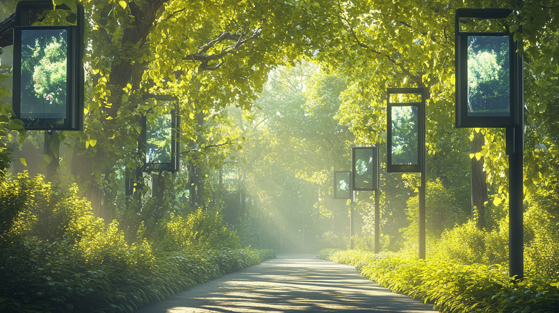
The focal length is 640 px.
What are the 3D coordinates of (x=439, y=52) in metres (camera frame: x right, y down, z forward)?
(3.21, -2.09, 12.74)

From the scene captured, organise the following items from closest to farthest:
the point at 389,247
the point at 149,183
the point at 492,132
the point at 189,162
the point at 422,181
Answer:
the point at 492,132 < the point at 422,181 < the point at 189,162 < the point at 389,247 < the point at 149,183

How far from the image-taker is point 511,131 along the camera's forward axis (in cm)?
872

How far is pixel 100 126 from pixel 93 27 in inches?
136

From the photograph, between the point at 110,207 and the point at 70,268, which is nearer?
the point at 70,268

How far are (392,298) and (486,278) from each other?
106 inches

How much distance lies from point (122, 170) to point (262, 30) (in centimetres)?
574

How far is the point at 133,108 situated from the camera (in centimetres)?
1657

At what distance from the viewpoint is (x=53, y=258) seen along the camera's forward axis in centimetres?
834

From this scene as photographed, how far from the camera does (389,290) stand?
1345 cm

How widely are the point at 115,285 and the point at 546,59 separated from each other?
704cm

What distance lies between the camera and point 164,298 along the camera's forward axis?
1102cm

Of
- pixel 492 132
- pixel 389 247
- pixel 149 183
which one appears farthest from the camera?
pixel 149 183

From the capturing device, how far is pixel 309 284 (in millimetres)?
15201

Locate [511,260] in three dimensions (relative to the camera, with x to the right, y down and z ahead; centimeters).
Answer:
(316, 142, 866)

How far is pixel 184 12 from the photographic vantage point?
15.4m

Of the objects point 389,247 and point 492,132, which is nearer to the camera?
point 492,132

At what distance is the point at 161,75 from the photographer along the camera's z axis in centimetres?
1522

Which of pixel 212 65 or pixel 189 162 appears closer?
pixel 212 65

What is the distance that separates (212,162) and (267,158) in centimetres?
3451

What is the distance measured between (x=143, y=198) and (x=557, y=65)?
13728 millimetres

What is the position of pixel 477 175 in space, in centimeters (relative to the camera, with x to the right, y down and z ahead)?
(605, 58, 1944)

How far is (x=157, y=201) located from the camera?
75.2 feet
